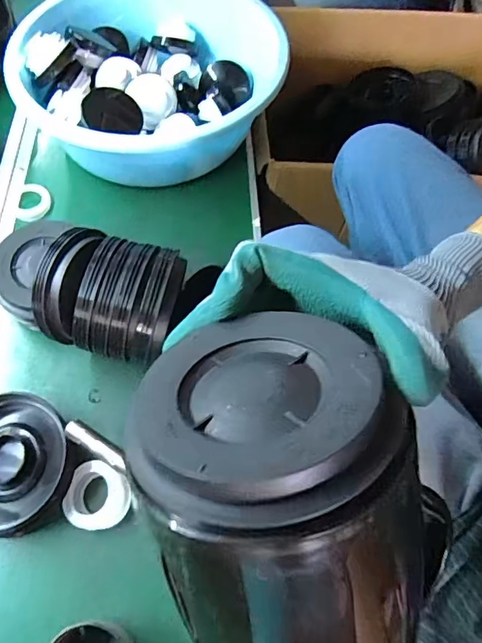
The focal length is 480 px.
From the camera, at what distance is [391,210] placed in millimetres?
554

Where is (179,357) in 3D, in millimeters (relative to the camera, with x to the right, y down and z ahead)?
(-33, 17, 253)

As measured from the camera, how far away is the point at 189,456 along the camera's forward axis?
0.193 m

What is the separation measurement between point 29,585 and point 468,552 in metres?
0.377

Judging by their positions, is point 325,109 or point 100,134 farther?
point 325,109

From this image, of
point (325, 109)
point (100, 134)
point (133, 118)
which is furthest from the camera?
point (325, 109)

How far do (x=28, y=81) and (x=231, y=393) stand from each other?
0.578 m

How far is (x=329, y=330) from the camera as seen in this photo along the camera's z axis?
0.245 meters

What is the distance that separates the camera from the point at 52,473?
1.532 feet

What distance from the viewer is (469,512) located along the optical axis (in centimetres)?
42.9

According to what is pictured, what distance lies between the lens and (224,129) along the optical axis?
0.542 m

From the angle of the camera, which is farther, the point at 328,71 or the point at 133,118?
the point at 328,71

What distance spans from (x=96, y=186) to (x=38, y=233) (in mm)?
145

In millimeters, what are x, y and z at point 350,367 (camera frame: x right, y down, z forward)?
(46, 18, 221)

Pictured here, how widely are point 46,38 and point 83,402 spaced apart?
478 mm

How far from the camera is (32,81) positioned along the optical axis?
0.588 metres

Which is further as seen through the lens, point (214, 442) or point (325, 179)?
point (325, 179)

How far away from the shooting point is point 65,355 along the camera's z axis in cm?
54.3

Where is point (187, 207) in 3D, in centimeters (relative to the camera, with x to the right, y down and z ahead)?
(-7.9, -16.6, 67.4)

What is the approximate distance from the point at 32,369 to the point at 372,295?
411 mm

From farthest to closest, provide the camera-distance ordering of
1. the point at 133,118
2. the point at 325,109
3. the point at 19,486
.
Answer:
the point at 325,109, the point at 133,118, the point at 19,486

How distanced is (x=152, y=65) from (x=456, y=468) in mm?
681

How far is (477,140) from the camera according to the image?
2.728 ft
